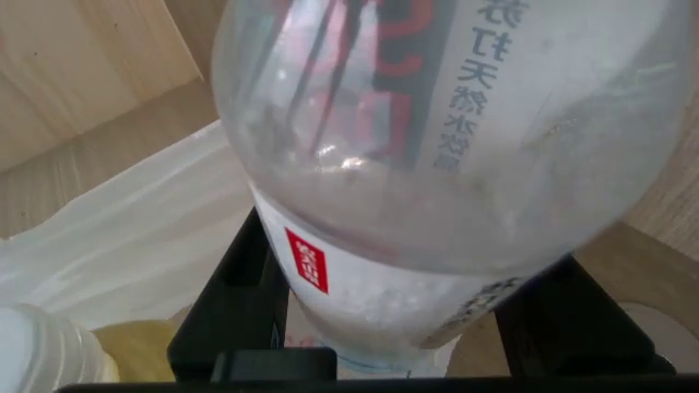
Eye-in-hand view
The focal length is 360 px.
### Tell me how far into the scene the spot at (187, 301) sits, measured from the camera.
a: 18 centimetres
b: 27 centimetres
b

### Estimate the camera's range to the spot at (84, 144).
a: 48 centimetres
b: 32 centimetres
a

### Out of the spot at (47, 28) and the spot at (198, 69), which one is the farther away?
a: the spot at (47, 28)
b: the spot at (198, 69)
b

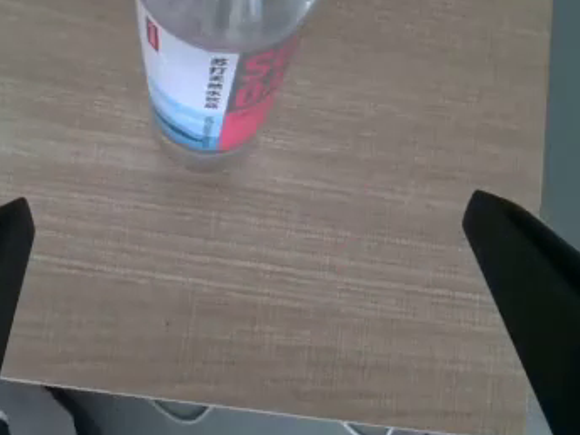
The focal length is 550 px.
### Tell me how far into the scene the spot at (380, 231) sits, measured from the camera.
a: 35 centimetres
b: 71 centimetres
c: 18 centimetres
a

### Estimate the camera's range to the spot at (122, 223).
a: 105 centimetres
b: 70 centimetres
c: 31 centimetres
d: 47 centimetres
c

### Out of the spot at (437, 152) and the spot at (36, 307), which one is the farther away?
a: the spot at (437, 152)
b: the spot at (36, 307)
a

